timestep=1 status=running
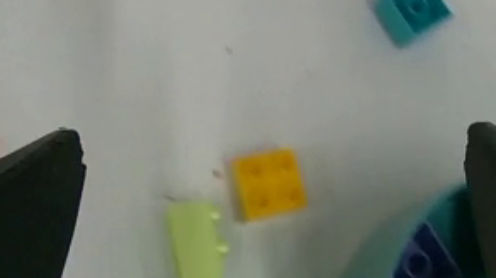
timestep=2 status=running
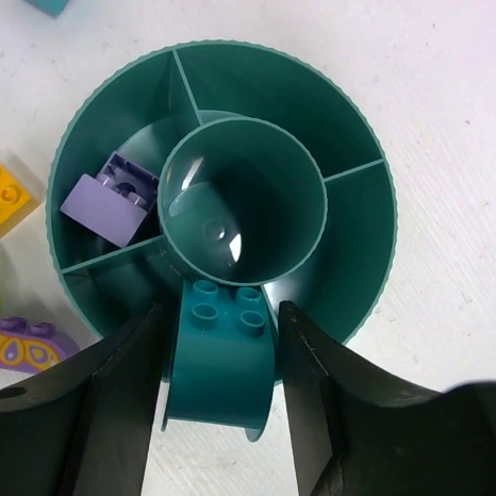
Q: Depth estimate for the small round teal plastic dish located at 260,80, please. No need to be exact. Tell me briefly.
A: The depth is 20 cm.
